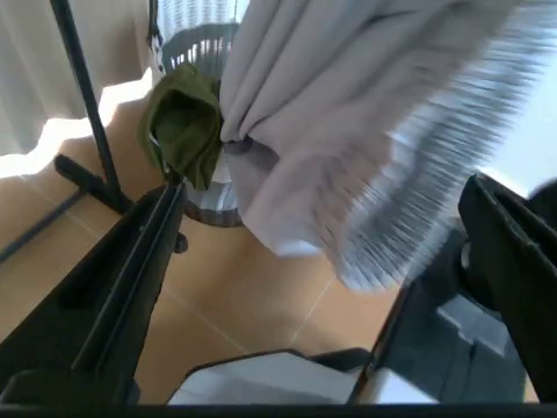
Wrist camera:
Tell me how far into the scene the spot at (x=41, y=247) sits, measured from the camera. Answer in centimeters. 82.8 cm
how far away is the spot at (x=434, y=294) from the camera in this shot
Answer in centimeters. 41.1 cm
Distance of the spot at (x=82, y=177) from the lens, in centimeters? 91.2 cm
Depth reading at the spot at (x=45, y=187), in centimeters? 89.9 cm
Tell me: the spot at (x=19, y=286) or the spot at (x=436, y=357), which is nearer the camera? the spot at (x=436, y=357)
How far into the scene is the spot at (x=405, y=368), counting from the camera, in centimeters? 36.3 cm
What is the Euclidean distance between the spot at (x=45, y=187) and the spot at (x=434, y=294), in centimeters? 87.8 cm
